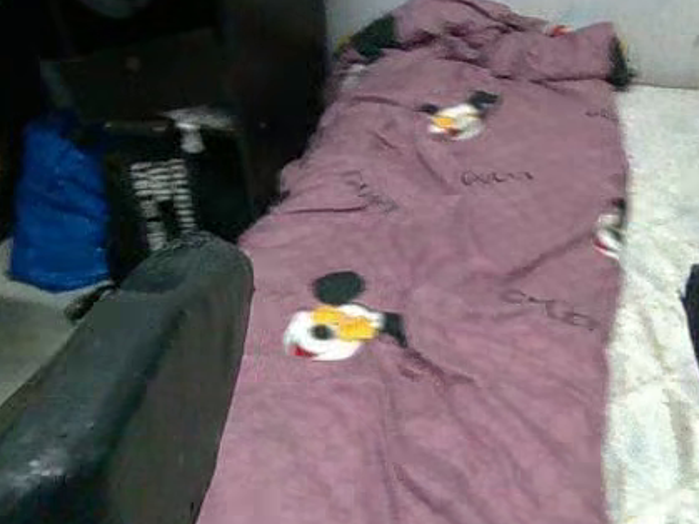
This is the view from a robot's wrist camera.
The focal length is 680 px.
What's the distance from my viewpoint to the surface at column 192, row 194? Tell me briefly. -> Roughly 120.1 centimetres.
Could you estimate how far the surface at column 207, row 304 is from the camera? Tell me briefly. -> Looks like 8.1 centimetres.
Range to the surface at column 447, row 171? Tell me briefly. -> About 87.5 centimetres.
Need the camera-distance difference: the surface at column 389, row 82 minus the surface at column 538, row 436. Tell me briefly. -> It's 57.1 centimetres farther away.
From the camera, how far is the surface at column 549, row 459? Tell me briefly. -> The surface at column 549, row 459 sits about 50.9 centimetres away.
